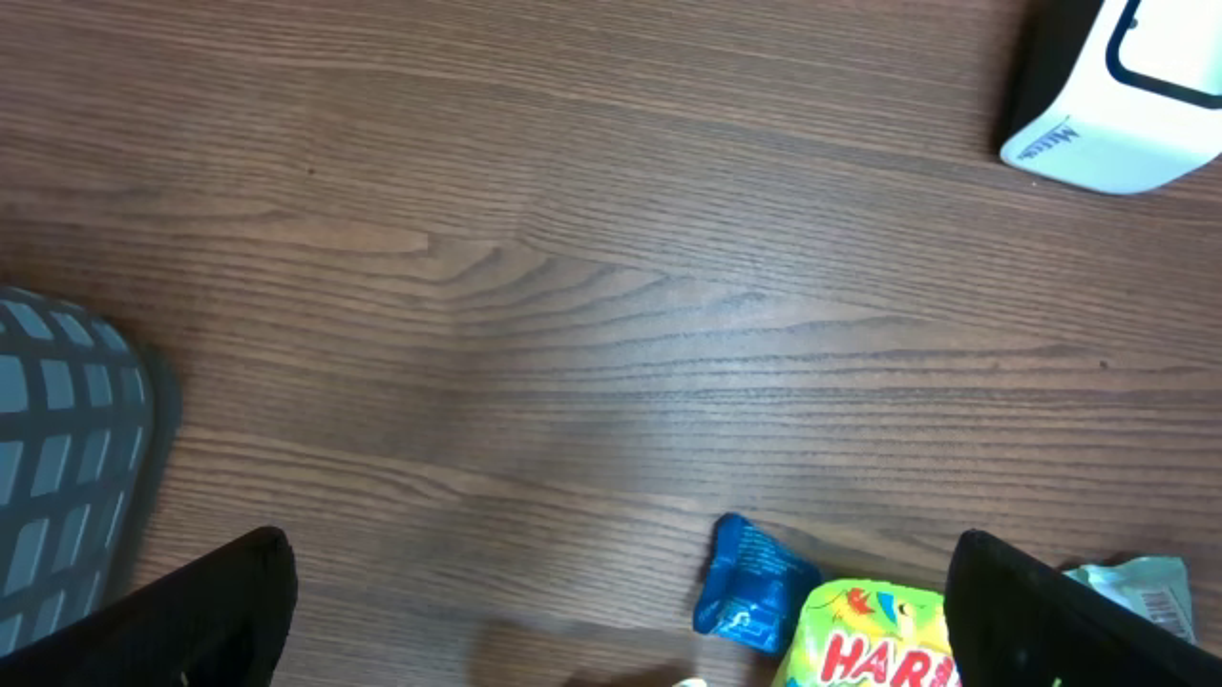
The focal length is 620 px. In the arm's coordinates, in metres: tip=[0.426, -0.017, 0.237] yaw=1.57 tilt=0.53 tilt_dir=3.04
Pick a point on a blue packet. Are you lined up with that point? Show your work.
Blue packet: pixel (760, 581)
Spot straight below the gripper: (583, 440)
Gap right in the image ≈ 0.090 m
Gap up in the image ≈ -0.068 m
Image right, in the arm's axes = (cos(yaw), sin(yaw)) = (cos(1.57), sin(1.57)) = (0.001, 1.000)
Image up, in the arm's axes = (-sin(yaw), cos(yaw)) = (-1.000, 0.001)
Move = gap right * image right + gap up * image up = 0.090 * (0.001, 1.000) + (-0.068) * (-1.000, 0.001) = (0.068, 0.090) m
Goal = tip + move = (0.426, -0.017) + (0.068, 0.090) = (0.494, 0.073) m
Distance to move = sqrt(0.068^2 + 0.090^2) = 0.113 m
Lined up (within 0.02 m)? 0.113 >= 0.02, so no
